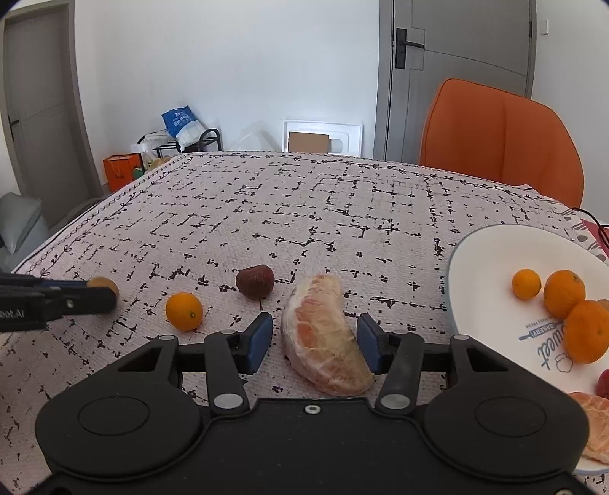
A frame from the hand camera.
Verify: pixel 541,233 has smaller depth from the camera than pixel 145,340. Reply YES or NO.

NO.

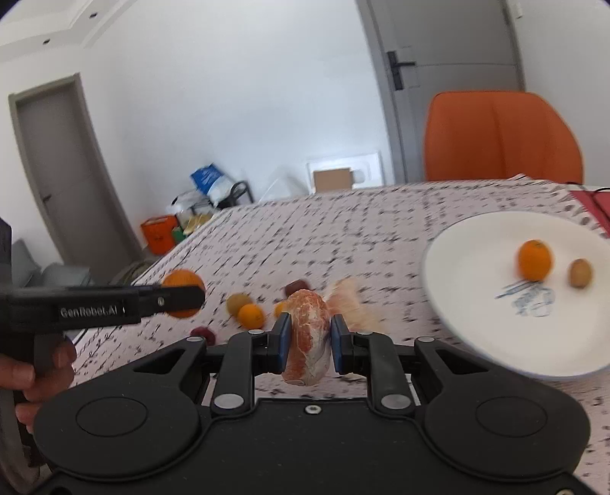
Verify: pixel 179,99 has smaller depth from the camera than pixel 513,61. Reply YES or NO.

NO.

